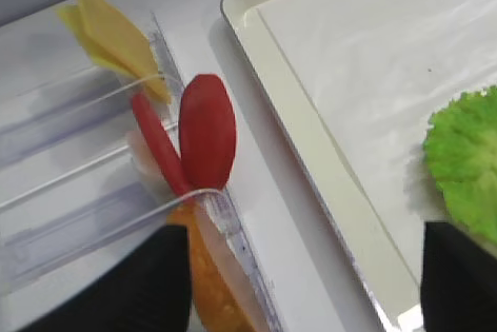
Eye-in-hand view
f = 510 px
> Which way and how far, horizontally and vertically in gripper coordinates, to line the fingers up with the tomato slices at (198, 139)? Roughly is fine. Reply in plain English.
The gripper should go 0.07 m left and 0.06 m down.
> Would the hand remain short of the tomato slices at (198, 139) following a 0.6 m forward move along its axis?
No.
